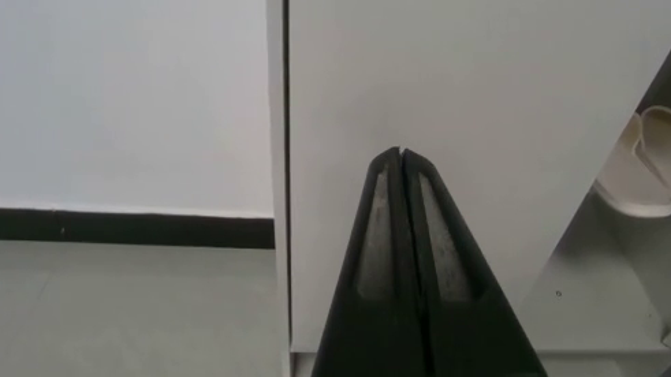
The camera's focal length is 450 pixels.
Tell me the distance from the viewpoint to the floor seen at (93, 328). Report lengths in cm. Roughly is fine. 59 centimeters or so.
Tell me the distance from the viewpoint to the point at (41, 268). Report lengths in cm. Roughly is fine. 64 centimeters or so.
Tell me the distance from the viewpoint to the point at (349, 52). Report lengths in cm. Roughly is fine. 23 centimeters or so.
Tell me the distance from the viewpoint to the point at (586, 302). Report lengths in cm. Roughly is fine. 51 centimeters or so.
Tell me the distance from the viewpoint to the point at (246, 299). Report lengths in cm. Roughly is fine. 62 centimeters or so.
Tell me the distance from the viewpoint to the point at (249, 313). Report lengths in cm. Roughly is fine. 60 centimeters or so.
